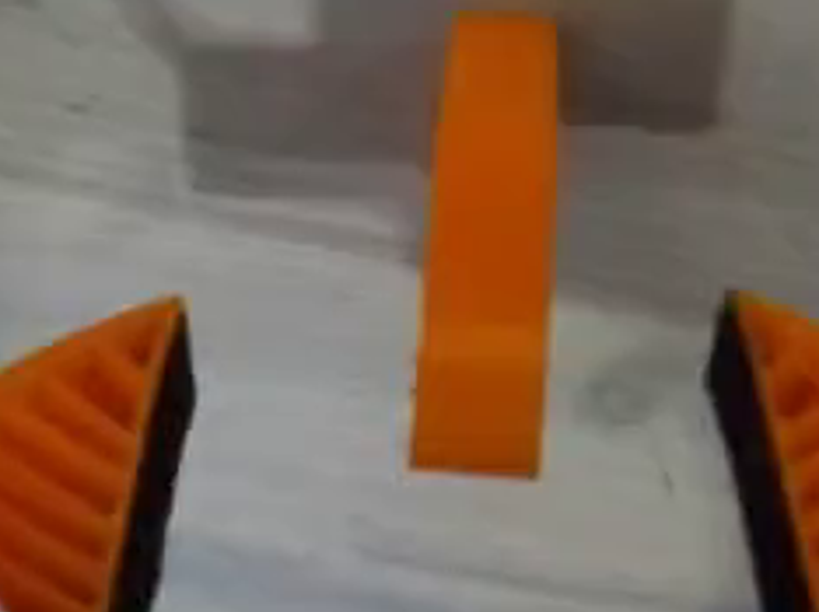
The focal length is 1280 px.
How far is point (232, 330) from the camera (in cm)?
28.6
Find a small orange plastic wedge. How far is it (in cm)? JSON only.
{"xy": [481, 354], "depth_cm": 18.9}
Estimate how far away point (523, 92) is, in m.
0.211
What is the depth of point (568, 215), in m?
0.263
